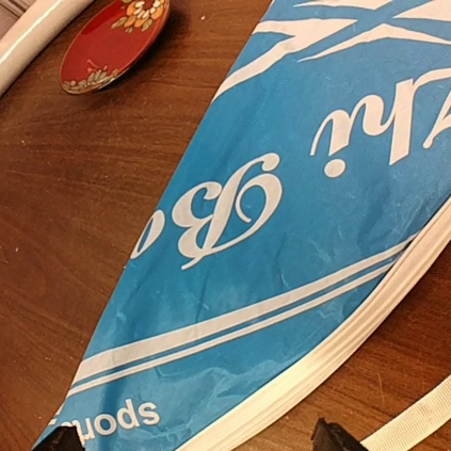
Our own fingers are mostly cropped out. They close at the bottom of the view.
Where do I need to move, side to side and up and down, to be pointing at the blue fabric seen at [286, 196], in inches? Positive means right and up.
(+2.0, +1.5)
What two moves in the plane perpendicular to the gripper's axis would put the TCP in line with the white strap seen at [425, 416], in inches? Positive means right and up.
(+4.7, -1.9)
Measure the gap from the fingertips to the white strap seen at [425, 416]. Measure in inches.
5.3
